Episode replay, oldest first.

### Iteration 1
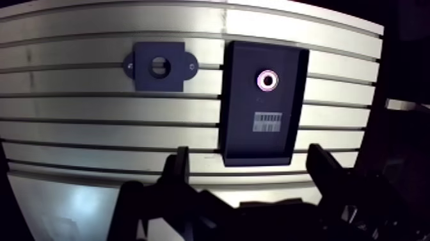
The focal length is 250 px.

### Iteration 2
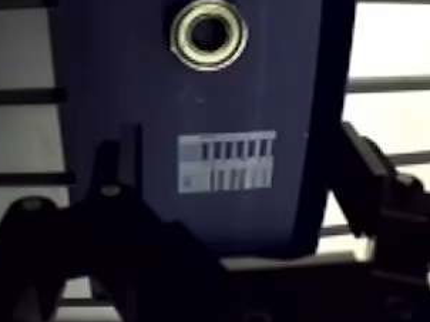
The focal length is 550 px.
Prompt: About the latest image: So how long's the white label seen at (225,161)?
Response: 51 millimeters

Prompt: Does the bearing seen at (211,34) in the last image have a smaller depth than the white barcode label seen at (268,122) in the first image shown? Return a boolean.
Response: True

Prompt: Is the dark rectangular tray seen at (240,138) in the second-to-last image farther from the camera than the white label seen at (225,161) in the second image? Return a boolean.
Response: True

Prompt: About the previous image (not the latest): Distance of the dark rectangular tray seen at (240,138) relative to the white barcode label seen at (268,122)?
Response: 56 millimeters

